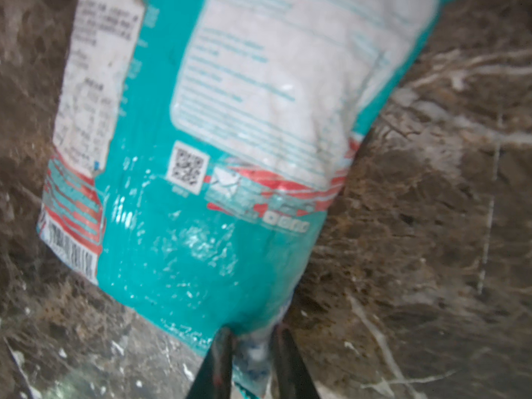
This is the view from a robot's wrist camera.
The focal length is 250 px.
Operator: Find the left/right offset of the teal snack packet @ (224, 131) relative to the tips of the gripper. Tell me briefly.
Robot: Around 0.7 centimetres left.
Operator: Say whether I should move up or down, in my camera's view, to point at the teal snack packet @ (224, 131). Tell me briefly.
Robot: Up, in the image.
Operator: How far in front of the end effector tip, along its axis, is the teal snack packet @ (224, 131)? Tell me briefly.
Robot: Looks like 1.0 centimetres.
